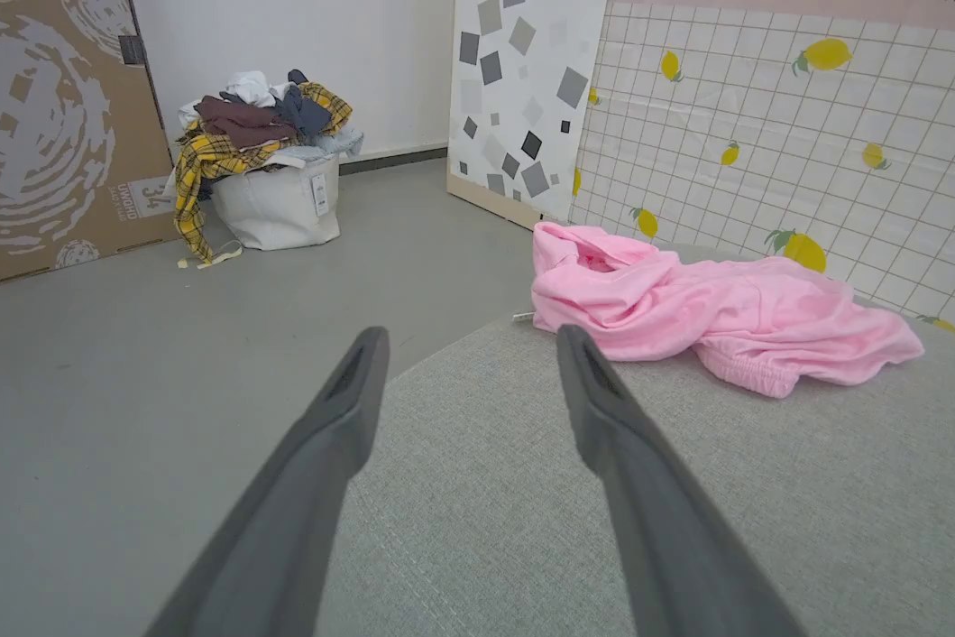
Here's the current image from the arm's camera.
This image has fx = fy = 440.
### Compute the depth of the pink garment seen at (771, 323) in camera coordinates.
It's about 31.2 cm away.

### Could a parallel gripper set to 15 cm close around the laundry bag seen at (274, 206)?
No

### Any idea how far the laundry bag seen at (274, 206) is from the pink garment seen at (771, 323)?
My estimate is 119.6 cm.

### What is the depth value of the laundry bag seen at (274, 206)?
I'd say 122.2 cm.

